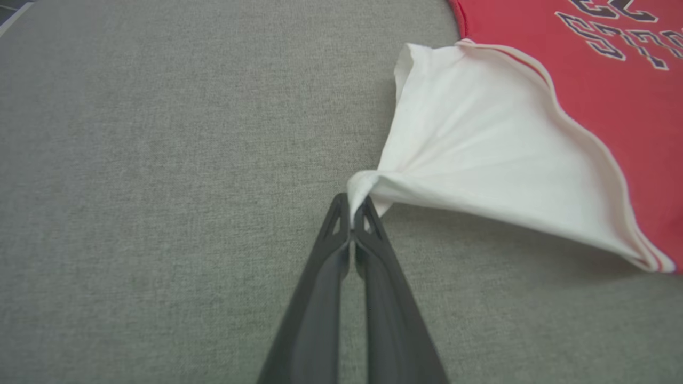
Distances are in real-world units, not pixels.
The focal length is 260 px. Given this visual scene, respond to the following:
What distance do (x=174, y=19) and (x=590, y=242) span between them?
0.312 metres

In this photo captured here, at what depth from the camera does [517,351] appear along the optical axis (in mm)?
114

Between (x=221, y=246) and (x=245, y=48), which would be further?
(x=245, y=48)

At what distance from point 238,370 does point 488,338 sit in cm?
11.0

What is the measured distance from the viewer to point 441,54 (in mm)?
170

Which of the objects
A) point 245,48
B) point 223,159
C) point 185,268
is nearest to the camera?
point 185,268

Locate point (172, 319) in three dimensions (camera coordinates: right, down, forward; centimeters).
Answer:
(-7.3, 5.9, 11.1)

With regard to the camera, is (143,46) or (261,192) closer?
(261,192)

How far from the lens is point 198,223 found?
0.417 feet

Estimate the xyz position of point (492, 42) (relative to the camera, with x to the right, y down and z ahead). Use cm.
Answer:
(11.2, -10.5, 18.7)

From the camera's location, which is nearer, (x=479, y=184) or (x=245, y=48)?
(x=479, y=184)

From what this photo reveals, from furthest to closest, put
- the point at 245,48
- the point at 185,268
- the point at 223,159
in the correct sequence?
the point at 245,48 > the point at 223,159 > the point at 185,268

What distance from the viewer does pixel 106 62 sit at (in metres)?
0.175

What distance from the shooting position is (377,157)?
0.476ft

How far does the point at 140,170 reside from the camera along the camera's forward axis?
0.453 ft

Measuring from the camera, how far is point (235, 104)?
0.158 metres

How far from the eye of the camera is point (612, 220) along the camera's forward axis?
0.442 feet

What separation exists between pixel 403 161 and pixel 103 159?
16.5 centimetres

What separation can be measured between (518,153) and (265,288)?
153mm

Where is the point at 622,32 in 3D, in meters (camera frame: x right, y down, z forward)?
(0.238, -0.128, 0.203)

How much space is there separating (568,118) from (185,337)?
0.237 meters

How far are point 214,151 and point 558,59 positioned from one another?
245mm

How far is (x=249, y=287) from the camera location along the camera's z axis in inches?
4.61
